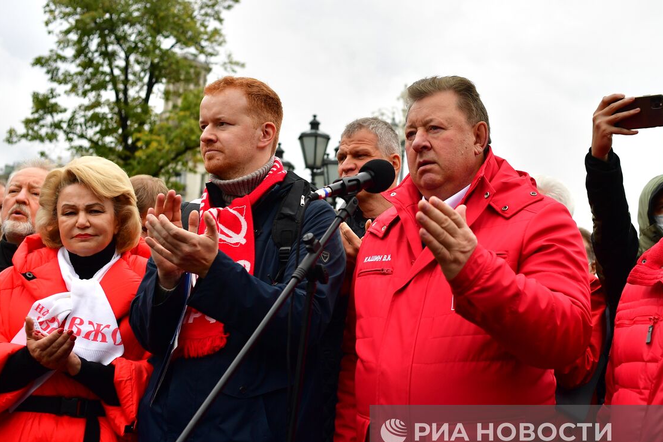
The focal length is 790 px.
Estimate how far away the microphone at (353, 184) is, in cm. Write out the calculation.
Edge pixels: (311, 200), (385, 159)
Physical size parallel to the image plane ≈ 32.9 cm
Size in pixels = √((385 - 311)² + (200 - 159)²) = 85 px
Depth = focal length · physical size / size in pixels = 790 · 32.9 / 85 = 305.8 cm
